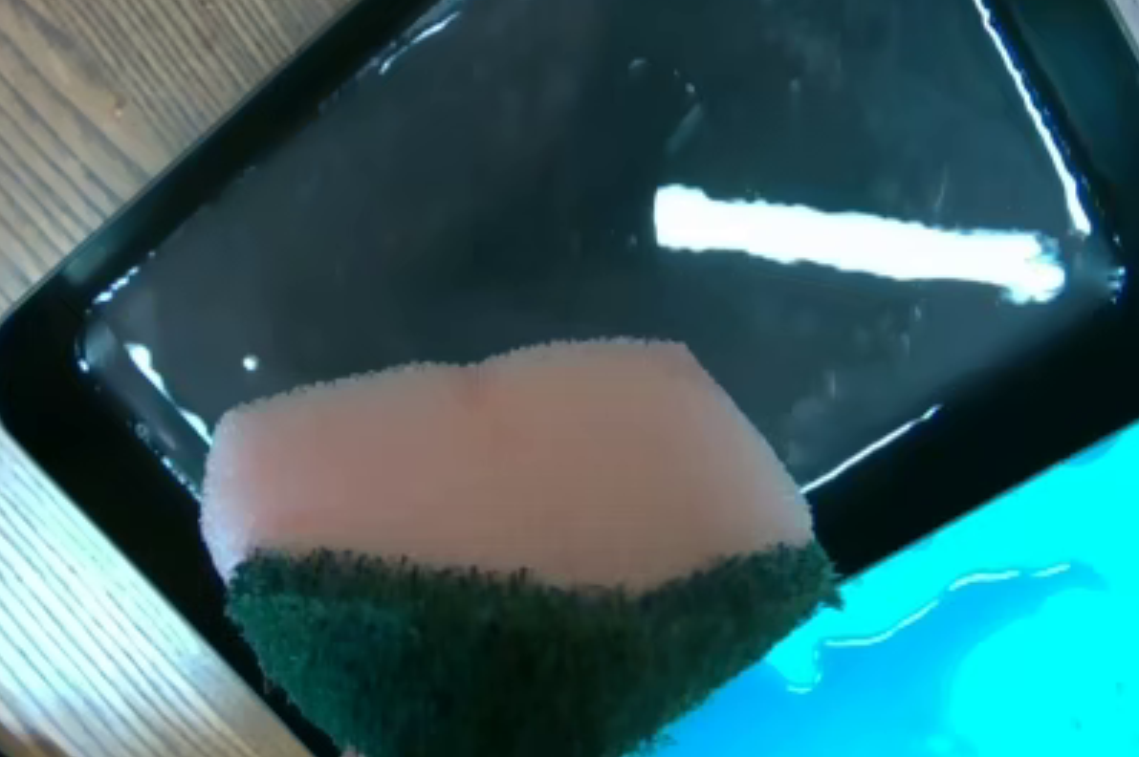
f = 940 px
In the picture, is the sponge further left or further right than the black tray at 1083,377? Left
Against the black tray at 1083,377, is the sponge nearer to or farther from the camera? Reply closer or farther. Closer
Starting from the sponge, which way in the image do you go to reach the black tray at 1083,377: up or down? Up
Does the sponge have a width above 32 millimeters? Yes
